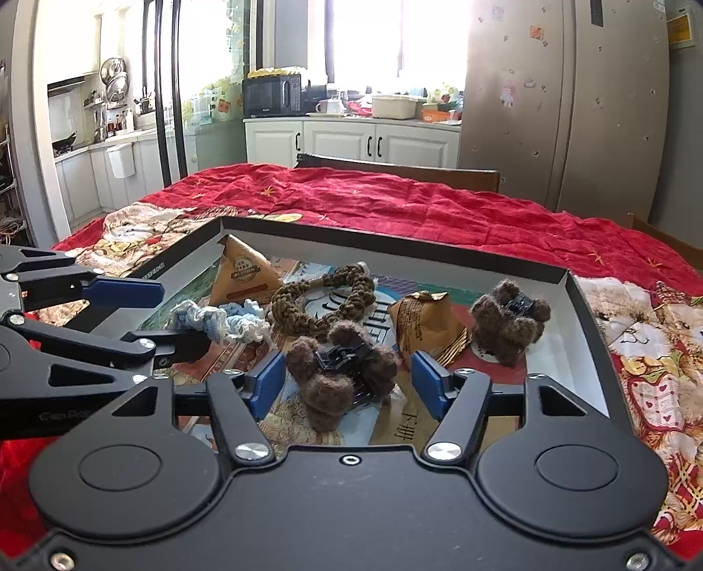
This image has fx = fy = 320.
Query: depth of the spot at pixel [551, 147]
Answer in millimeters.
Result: 1034 mm.
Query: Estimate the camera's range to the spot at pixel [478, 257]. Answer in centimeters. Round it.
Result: It's 24 cm away.
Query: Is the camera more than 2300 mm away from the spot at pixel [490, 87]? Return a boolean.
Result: false
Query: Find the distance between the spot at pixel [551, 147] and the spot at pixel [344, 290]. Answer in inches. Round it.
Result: About 49 in, straight-line.
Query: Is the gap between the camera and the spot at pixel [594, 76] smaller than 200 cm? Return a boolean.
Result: true
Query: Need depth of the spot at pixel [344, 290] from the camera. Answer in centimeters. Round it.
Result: Roughly 24 cm.
